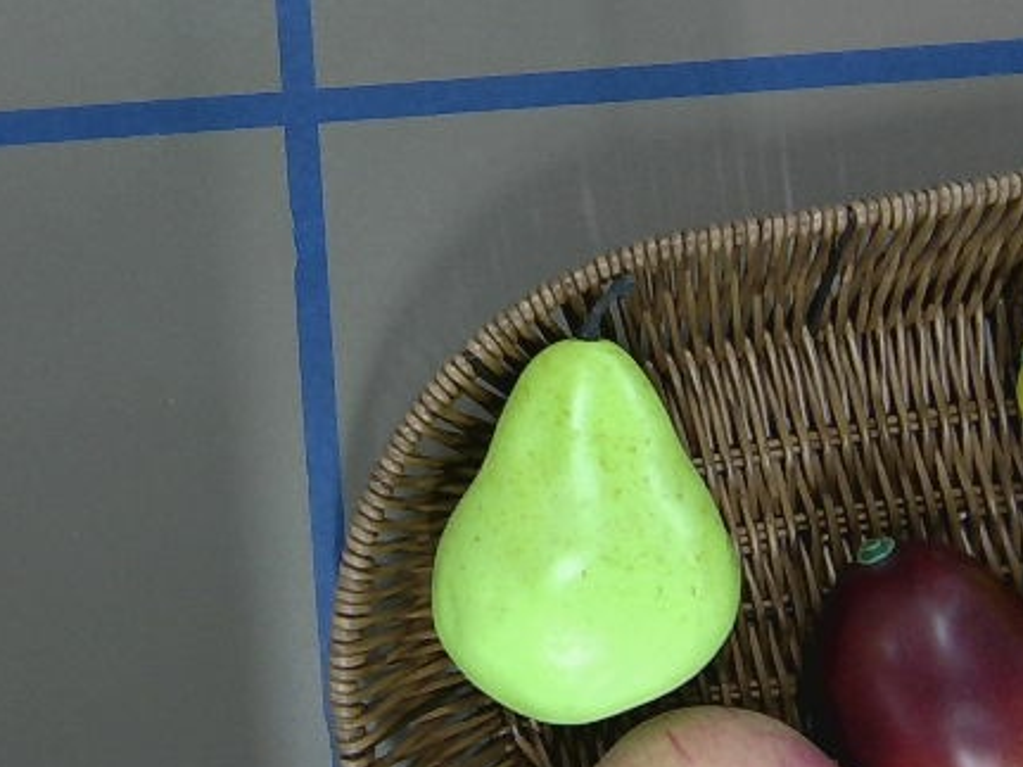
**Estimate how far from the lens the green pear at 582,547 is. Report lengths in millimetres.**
About 256 mm

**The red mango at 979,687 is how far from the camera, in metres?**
About 0.257 m

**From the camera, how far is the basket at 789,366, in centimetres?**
About 30.6 cm

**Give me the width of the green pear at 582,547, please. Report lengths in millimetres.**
About 69 mm

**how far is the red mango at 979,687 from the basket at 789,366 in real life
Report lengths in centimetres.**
About 9.0 cm

